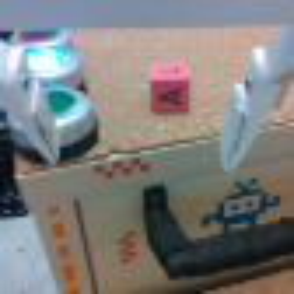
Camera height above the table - 19.3 centimeters
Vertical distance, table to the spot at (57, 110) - 2.4 centimeters
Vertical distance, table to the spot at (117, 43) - 0.0 centimeters
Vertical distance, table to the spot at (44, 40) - 3.7 centimeters
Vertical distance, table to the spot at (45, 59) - 4.5 centimeters
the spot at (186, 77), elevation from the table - 3.5 centimeters
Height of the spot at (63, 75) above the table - 3.5 centimeters
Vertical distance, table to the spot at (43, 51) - 4.7 centimeters
